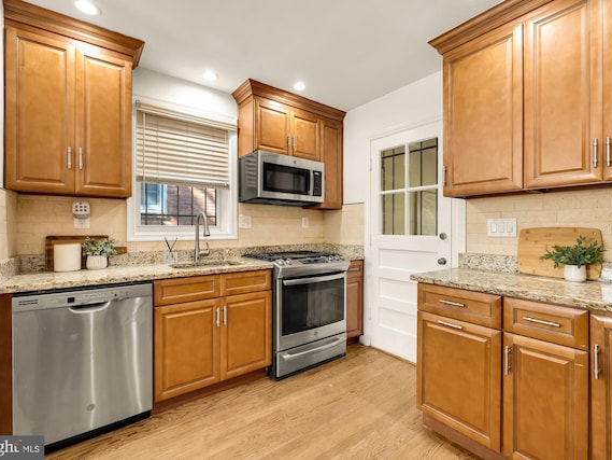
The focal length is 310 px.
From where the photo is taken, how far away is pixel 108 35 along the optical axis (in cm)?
212

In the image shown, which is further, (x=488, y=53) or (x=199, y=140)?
(x=199, y=140)

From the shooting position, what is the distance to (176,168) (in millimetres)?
2808

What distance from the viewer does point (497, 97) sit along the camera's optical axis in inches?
73.1

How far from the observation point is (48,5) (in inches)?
74.4

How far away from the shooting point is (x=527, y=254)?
1.98 metres

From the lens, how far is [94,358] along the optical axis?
1.83m

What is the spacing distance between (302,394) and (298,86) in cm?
260

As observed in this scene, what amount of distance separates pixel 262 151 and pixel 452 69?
1607 millimetres

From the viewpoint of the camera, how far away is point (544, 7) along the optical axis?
1669mm

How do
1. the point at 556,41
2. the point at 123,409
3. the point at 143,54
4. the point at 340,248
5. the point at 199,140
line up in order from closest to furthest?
the point at 556,41 < the point at 123,409 < the point at 143,54 < the point at 199,140 < the point at 340,248

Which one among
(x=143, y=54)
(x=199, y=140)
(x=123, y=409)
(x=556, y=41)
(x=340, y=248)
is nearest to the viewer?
(x=556, y=41)

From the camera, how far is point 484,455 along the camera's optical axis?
162 centimetres

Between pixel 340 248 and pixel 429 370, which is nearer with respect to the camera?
pixel 429 370

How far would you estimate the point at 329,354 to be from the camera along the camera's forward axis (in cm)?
285

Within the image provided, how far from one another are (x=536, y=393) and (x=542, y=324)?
316 millimetres

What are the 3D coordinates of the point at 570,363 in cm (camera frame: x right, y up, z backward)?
(112, -57, -130)

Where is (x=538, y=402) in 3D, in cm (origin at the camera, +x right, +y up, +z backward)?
(105, -78, -139)

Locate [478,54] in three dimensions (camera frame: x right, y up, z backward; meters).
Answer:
(1.08, 1.10, -1.95)

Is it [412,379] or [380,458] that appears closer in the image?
[380,458]

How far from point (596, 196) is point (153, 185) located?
125 inches

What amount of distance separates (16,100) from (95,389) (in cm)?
174

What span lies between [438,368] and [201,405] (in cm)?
160
